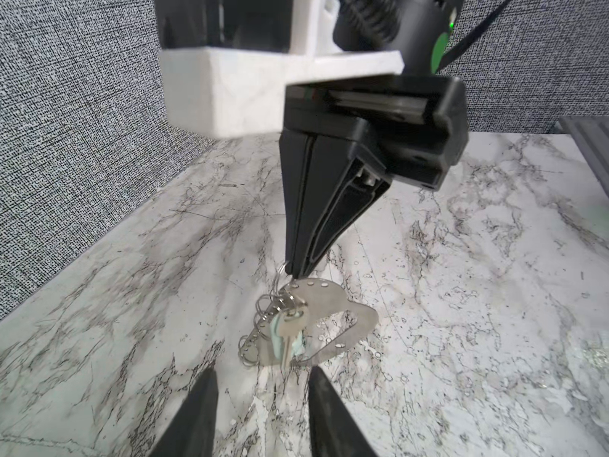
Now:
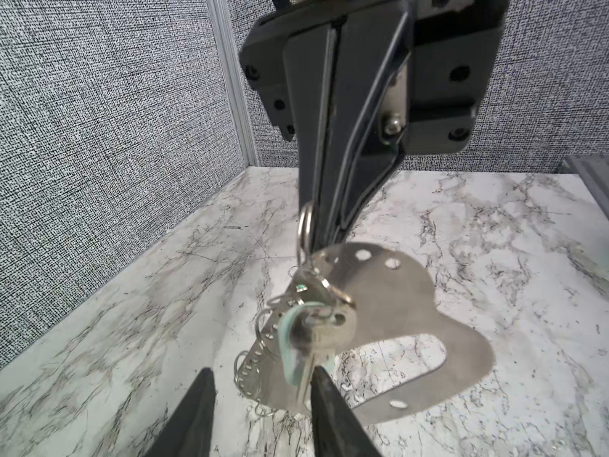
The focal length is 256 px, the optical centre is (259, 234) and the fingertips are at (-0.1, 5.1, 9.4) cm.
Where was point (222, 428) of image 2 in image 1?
[231, 373]
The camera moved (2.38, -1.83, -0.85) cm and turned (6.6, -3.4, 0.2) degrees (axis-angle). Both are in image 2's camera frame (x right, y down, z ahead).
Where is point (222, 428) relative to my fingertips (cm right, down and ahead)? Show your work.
Match in image 1: (231, 373)
Lens distortion: small
With the camera's turn undone = (231, 373) rotated by (-6.6, 3.4, -0.2) degrees = (245, 413)
Shift in x = 245 - 222 = 23 px
Pixels from centre = 245 - 259 = -14 px
Depth = (focal length × move right - pixels from centre × move ahead) / shift = (256 × 2.38 - (-14) × (-0.85)) / 23 = (609.28 - 11.9) / 23 = 597.38 / 23 = 26.0 cm
Right of the camera ≈ -3.8 cm
Down from the camera ≈ 18.4 cm
Offset = (right, down, depth) - fingertips = (-3.8, 18.4, 26.0) - (-0.1, 5.1, 9.4) = (-3.7, 13.3, 16.6) cm
Would the fingertips close on that exact spot? no
